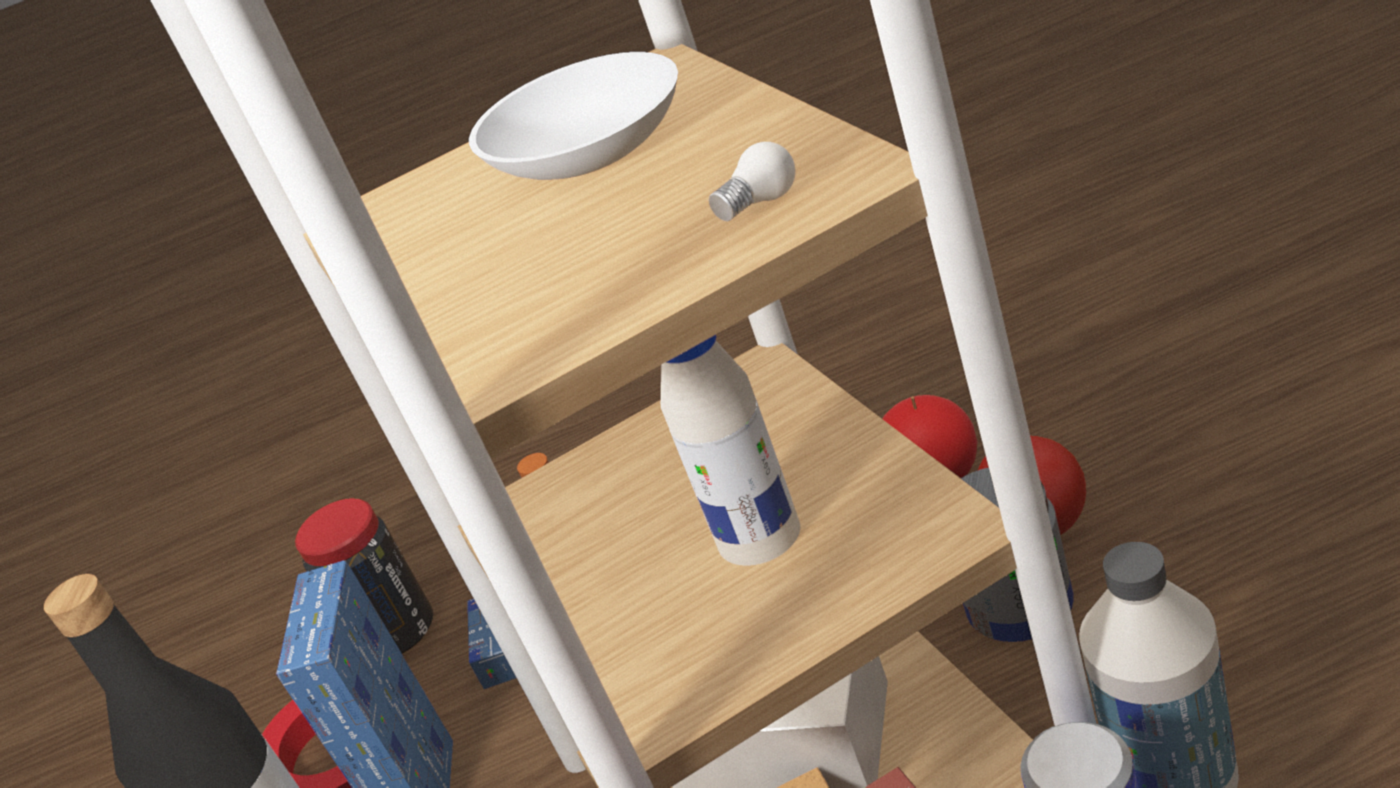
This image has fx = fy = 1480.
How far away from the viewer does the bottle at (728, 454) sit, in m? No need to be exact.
0.72 m.

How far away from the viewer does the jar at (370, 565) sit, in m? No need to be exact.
1.09 m.

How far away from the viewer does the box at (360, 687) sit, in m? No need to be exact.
0.91 m.

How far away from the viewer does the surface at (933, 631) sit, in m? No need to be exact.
0.99 m.

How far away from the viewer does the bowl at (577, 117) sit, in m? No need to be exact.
0.75 m.

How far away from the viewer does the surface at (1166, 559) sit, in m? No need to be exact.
0.98 m.

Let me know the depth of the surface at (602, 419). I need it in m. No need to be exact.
1.32 m.

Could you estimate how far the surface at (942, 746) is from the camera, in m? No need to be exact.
0.89 m.

